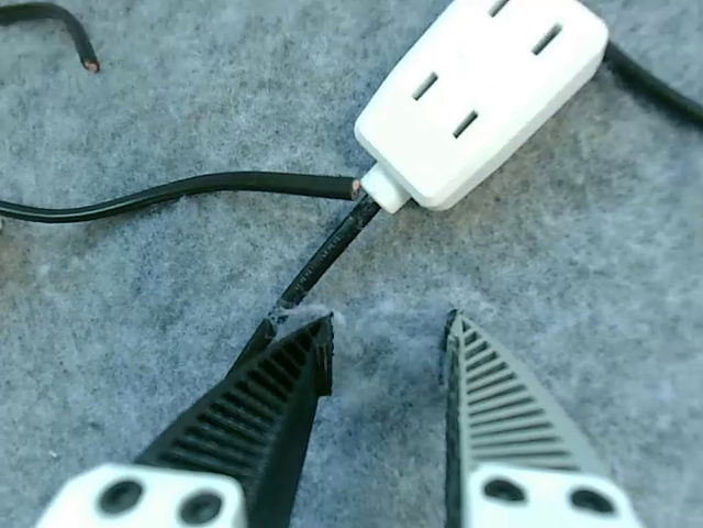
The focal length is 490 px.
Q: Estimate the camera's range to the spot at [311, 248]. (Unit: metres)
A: The depth is 0.142m.
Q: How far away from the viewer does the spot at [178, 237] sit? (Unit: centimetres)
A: The depth is 15.8cm.
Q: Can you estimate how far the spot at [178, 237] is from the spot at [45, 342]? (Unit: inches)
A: About 2.5in, straight-line.
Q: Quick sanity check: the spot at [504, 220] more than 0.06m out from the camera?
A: Yep
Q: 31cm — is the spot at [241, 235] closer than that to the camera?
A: Yep
